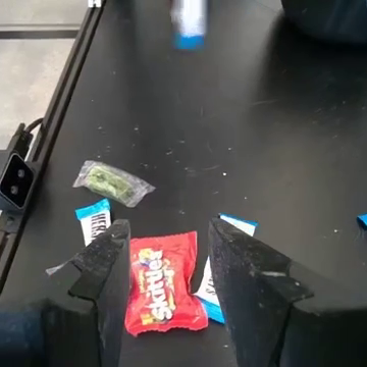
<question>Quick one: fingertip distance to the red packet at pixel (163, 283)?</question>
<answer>16.2 cm.</answer>
